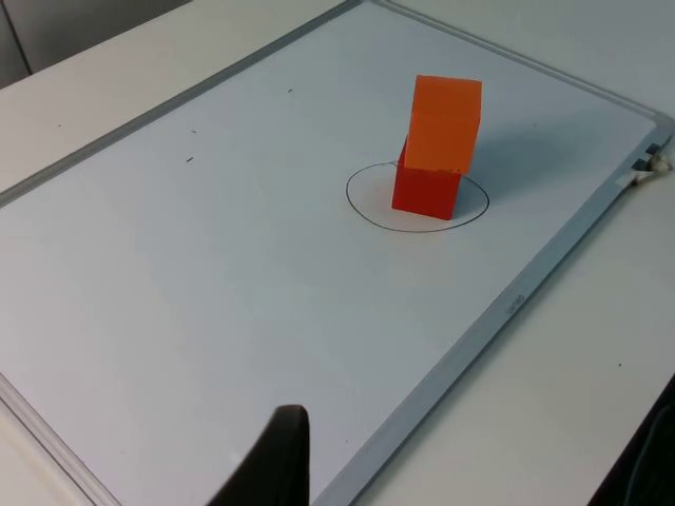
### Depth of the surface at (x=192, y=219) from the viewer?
Approx. 53.1cm.

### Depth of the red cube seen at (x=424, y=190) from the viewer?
Approx. 51.2cm.

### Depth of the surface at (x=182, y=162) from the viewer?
Approx. 57.9cm.

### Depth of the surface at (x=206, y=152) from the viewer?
Approx. 58.8cm.

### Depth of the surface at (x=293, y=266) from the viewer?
Approx. 49.7cm.

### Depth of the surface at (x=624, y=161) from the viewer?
Approx. 58.3cm.

